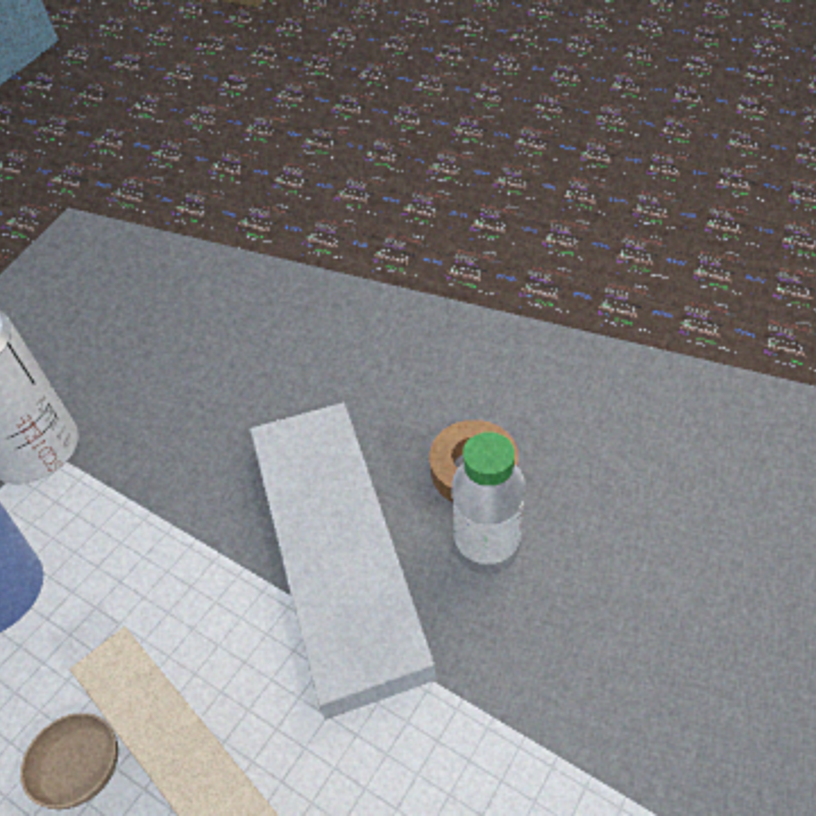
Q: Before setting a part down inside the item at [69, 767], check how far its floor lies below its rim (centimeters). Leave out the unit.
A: 1.3
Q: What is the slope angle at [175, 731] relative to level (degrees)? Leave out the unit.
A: 0
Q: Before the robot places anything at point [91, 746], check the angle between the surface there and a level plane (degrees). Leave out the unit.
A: 0
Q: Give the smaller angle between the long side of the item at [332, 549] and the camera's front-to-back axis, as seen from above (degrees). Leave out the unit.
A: 13
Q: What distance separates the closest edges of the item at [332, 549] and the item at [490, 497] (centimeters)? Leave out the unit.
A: 4.0
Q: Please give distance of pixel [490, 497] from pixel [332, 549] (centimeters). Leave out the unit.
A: 11.8
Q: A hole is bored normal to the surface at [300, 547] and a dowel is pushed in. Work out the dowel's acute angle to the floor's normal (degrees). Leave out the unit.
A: 0
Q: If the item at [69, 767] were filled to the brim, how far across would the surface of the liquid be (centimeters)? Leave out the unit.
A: 4.8
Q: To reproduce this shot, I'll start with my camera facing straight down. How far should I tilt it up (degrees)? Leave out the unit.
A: 39
